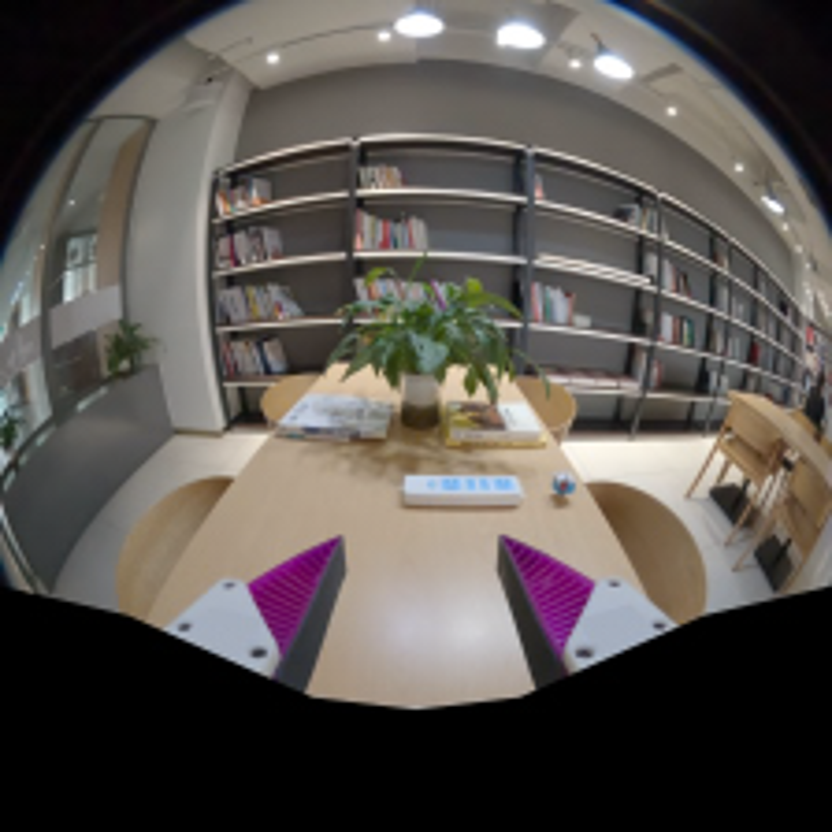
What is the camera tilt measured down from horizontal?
Approximately 26 degrees

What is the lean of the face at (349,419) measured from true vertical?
Approximately 89 degrees

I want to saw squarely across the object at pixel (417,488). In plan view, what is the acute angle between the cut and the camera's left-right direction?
Approximately 88 degrees

